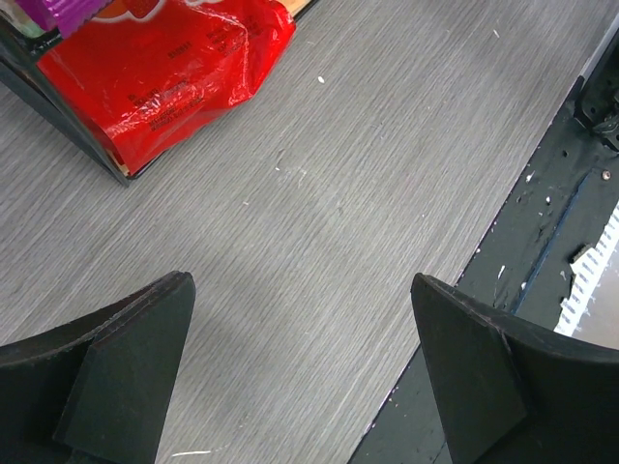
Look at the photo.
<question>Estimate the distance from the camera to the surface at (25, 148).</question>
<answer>23.0 cm</answer>
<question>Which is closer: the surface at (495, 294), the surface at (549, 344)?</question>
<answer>the surface at (549, 344)</answer>
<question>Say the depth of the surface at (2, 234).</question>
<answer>22.3 cm</answer>
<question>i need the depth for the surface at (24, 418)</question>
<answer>6.1 cm</answer>
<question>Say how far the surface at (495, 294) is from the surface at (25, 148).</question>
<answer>36.3 cm</answer>
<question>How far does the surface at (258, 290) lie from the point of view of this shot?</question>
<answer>26.6 cm</answer>
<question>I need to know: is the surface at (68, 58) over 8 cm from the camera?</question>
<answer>yep</answer>
